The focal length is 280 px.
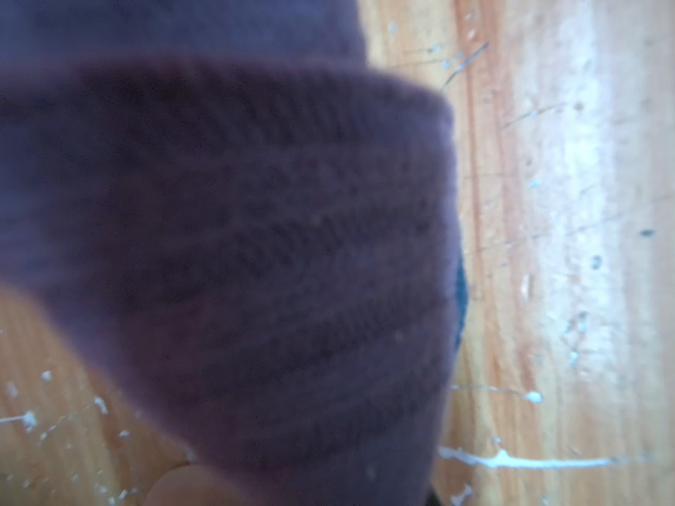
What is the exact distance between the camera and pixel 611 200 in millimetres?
69

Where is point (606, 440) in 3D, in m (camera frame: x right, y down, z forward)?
(0.080, 0.052, 0.080)

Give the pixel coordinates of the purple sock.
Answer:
(252, 262)

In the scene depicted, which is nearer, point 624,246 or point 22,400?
point 624,246

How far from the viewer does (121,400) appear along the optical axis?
161 mm

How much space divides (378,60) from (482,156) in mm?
41

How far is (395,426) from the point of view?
79 mm

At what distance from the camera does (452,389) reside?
3.68 inches

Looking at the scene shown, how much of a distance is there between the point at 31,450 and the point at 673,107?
0.35m

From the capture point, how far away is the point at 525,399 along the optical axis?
86mm

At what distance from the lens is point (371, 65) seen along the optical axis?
83mm

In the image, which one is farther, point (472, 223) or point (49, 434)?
point (49, 434)

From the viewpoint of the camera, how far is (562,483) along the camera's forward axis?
8.7 cm

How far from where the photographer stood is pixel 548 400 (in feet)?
0.28

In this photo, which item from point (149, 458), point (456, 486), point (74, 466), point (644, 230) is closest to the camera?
point (644, 230)

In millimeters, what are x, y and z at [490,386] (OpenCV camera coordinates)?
(49, 40, 89)

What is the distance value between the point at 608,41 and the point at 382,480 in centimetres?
11.2
